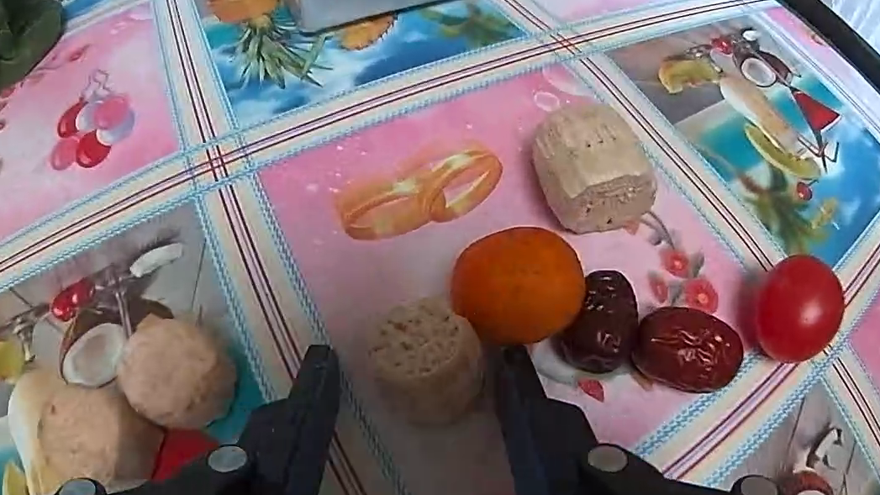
* **depth reading for the dark red date at 683,347:** 11.4 centimetres
* **the orange fruit at 515,286 depth estimate:** 11.3 centimetres
* **the orange fruit at 515,286 breadth:** 3.2 centimetres
